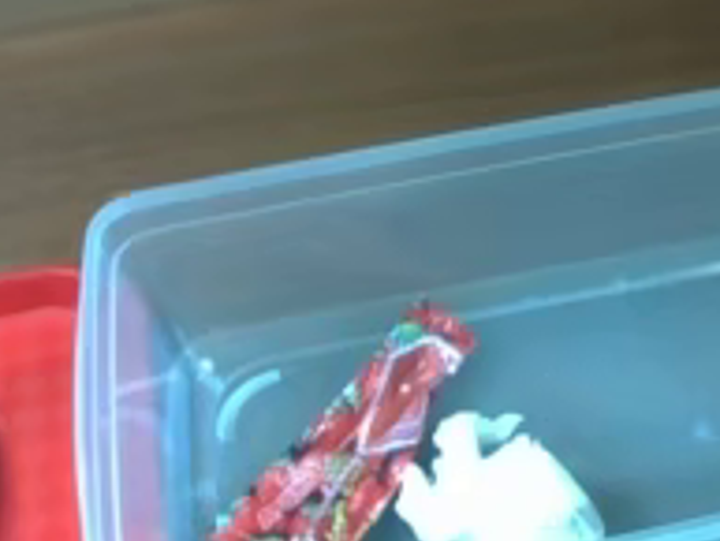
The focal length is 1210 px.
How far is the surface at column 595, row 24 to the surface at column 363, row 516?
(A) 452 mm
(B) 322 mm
(B)
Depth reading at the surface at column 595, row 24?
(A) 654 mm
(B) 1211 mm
(A)
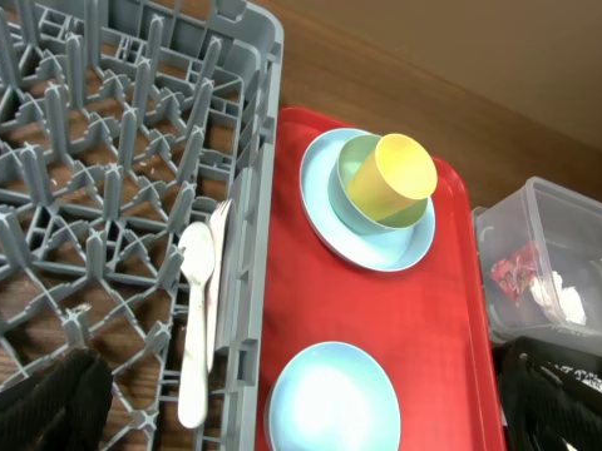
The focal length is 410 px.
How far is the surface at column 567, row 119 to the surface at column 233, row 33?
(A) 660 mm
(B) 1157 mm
(A)
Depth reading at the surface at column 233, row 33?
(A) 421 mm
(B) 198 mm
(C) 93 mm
(A)
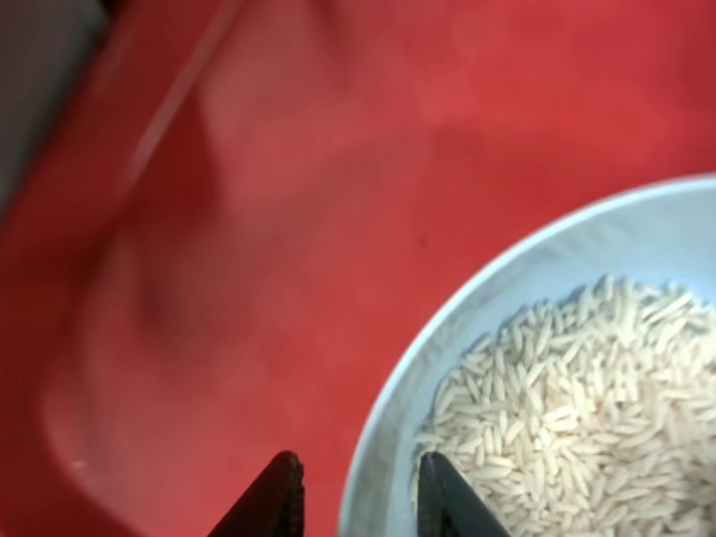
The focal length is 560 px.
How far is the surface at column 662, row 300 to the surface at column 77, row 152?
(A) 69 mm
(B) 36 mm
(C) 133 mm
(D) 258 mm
(C)
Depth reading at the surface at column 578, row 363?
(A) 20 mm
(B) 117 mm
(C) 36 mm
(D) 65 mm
(B)
